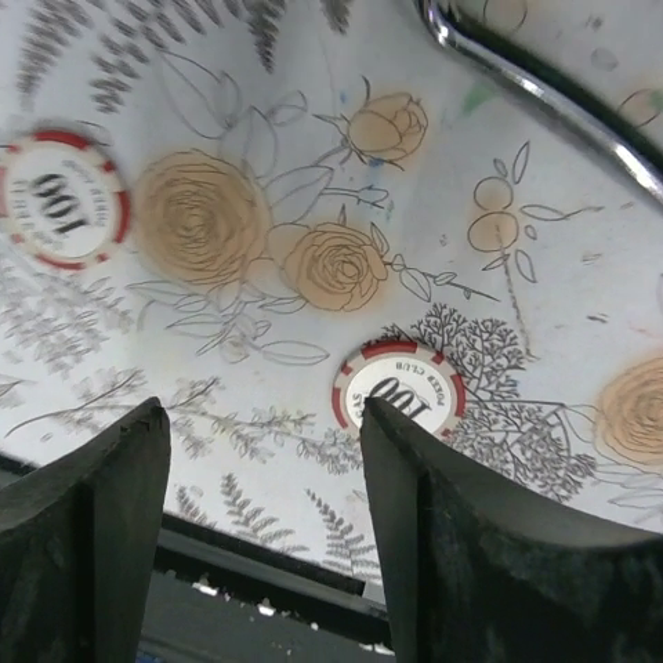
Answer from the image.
Exceeds 0.081 m in width: the red-and-white chip seen at column 61, row 196?
(A) Yes (B) No
(B) No
